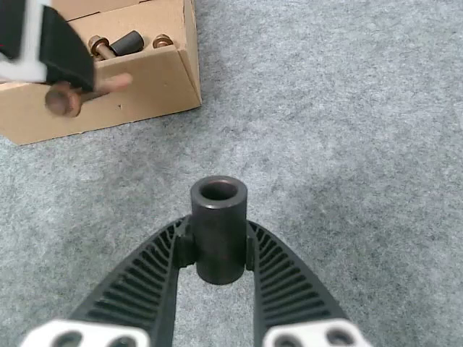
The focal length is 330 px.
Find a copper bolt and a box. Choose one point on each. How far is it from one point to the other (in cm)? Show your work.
Copper bolt: pixel (163, 40), depth ~ 32.9 cm
Box: pixel (164, 88), depth ~ 27.1 cm
Difference in the image plane ~ 6.5 cm
Depth difference = 32.9 - 27.1 = 5.8 cm
Distance = sqrt(difference in the image plane**2 + depth difference**2) = sqrt(6.5**2 + 5.8**2) = 8.7 cm
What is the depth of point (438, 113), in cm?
25.4
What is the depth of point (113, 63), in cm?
24.4
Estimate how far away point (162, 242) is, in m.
0.11
